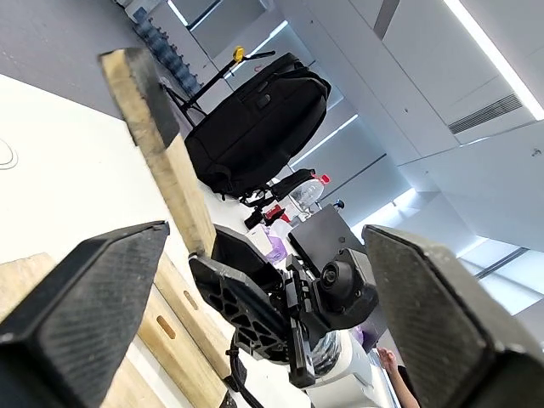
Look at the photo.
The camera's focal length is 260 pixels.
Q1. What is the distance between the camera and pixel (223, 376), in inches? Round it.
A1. About 13in.

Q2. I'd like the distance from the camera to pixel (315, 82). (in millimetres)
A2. Pixel (315, 82) sits about 781mm away.

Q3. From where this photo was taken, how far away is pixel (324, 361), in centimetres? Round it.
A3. Around 24cm.

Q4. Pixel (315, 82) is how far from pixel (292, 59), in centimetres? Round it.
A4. Roughly 10cm in a straight line.

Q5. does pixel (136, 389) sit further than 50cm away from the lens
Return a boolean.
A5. False

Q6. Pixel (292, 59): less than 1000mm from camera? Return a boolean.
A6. True

